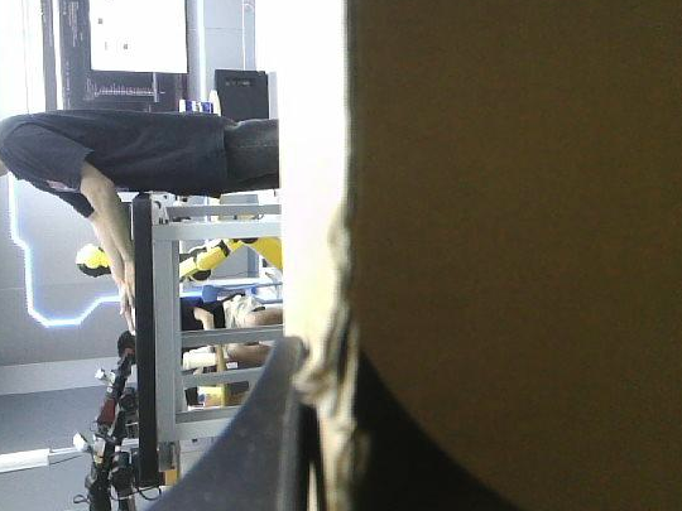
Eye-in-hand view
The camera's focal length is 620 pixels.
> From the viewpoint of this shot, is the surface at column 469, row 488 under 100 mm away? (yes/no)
yes
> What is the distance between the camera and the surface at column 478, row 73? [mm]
79 mm
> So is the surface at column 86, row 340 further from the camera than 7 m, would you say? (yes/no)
no
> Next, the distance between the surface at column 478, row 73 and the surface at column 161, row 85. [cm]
451.9 cm
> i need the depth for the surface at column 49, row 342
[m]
4.786 m
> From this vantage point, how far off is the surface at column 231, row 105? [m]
3.615 m
